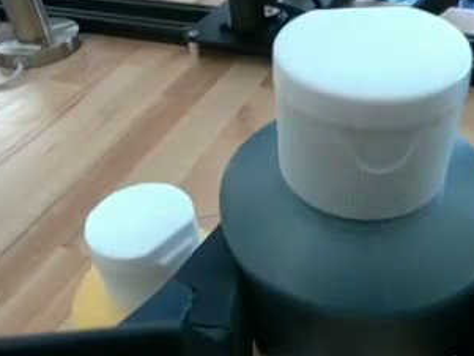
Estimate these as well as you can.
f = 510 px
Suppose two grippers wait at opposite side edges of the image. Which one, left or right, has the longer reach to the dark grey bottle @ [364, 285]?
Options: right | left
left
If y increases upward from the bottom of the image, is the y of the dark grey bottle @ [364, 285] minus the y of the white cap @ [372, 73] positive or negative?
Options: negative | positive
negative
